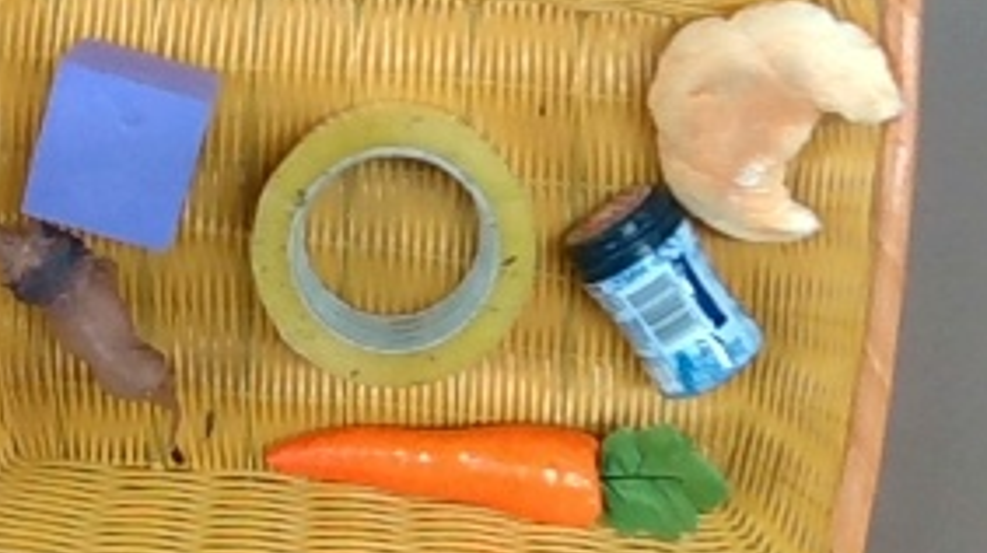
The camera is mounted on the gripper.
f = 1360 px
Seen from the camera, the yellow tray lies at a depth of 56 cm.
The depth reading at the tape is 55 cm.
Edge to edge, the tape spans 11 cm.
